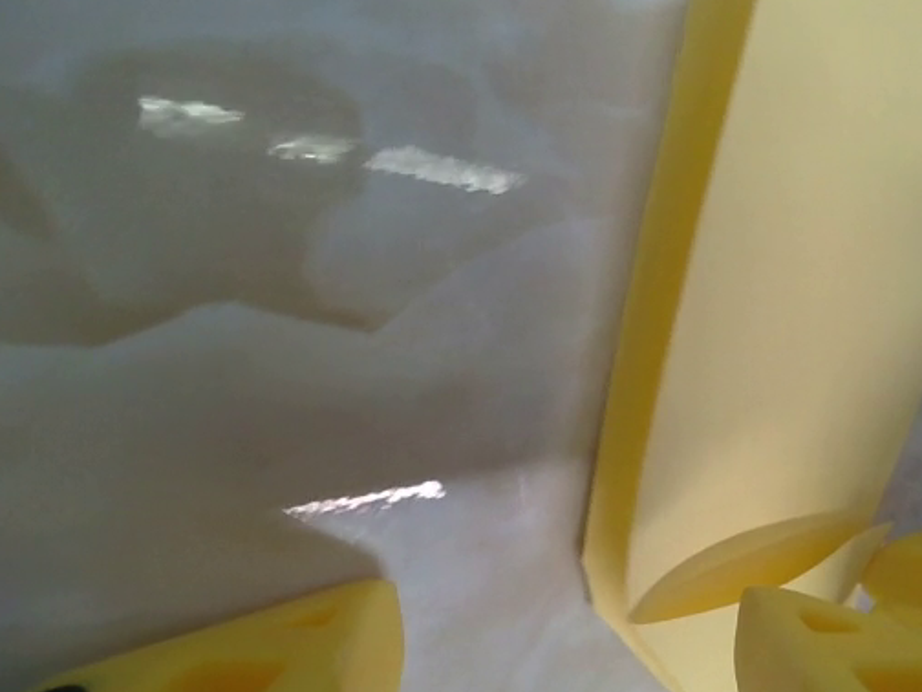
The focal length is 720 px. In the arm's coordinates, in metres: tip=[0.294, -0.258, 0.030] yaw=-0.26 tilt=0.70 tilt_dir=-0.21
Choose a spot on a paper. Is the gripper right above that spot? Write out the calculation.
Paper: at (851, 110)
Going straight down, the gripper lands at: (503, 560)
Error right in the picture ≈ 0.067 m
Error up in the picture ≈ 0.058 m
Picture right, in the arm's axes = (cos(yaw), sin(yaw)) = (cos(-0.26), sin(-0.26)) = (0.966, -0.257)
Picture up, in the arm's axes = (-sin(yaw), cos(yaw)) = (0.257, 0.966)
Move = error right × picture right + error up × picture up = 0.067 × (0.966, -0.257) + 0.058 × (0.257, 0.966) = (0.080, 0.039) m
Target = tip + move = (0.294, -0.258) + (0.080, 0.039) = (0.374, -0.219) m
Distance to move = √(0.080² + 0.039²) = 0.089 m
Lined up (within 0.02 m)? 0.089 ≥ 0.02, so no
